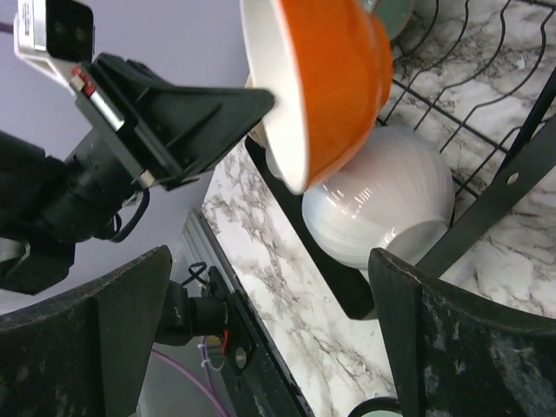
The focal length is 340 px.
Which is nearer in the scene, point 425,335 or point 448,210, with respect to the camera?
point 425,335

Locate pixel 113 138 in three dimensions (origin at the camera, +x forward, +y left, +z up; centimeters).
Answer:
(22.3, 11.0, 4.8)

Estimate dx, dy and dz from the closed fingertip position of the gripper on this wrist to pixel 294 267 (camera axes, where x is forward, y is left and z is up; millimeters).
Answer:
(304, -25, -55)

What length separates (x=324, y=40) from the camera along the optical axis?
5.17 inches

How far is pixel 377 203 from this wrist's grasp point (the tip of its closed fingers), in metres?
0.102

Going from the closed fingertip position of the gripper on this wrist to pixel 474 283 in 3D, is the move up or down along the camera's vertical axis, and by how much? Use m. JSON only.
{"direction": "down", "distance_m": 0.038}

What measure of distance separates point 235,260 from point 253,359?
16.4 centimetres

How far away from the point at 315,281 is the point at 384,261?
29.8cm

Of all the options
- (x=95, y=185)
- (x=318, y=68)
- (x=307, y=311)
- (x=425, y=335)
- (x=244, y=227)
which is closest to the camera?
(x=425, y=335)

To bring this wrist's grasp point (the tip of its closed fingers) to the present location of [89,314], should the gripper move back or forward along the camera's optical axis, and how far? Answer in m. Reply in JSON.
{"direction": "back", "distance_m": 0.061}

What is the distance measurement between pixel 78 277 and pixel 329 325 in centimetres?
61.8

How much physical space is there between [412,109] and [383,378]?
0.262 m

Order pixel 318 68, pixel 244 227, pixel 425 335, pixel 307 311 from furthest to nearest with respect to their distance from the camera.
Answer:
pixel 244 227, pixel 307 311, pixel 318 68, pixel 425 335

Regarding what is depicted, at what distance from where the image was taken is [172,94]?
23.0 cm

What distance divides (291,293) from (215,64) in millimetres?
457

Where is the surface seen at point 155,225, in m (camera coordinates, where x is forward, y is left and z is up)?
(0.767, 0.284, -0.033)

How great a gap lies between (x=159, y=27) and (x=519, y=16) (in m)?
0.533

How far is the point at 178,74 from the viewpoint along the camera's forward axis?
0.629 meters

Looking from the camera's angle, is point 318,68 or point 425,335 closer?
point 425,335

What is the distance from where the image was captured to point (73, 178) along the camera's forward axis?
0.250 m

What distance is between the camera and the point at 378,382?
1.069 ft

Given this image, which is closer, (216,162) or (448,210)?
(448,210)

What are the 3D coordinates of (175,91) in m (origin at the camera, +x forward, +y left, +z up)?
(0.227, 0.071, 0.080)

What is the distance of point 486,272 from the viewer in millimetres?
260

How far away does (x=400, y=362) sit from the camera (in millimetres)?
109

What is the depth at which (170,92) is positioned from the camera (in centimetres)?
22.9

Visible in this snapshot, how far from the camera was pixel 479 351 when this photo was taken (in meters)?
0.065
